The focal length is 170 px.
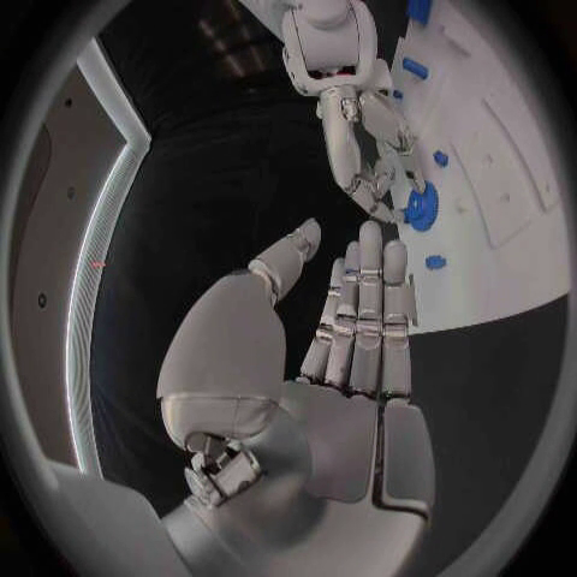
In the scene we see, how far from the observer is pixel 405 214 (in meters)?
0.22

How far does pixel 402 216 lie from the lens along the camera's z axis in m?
0.23
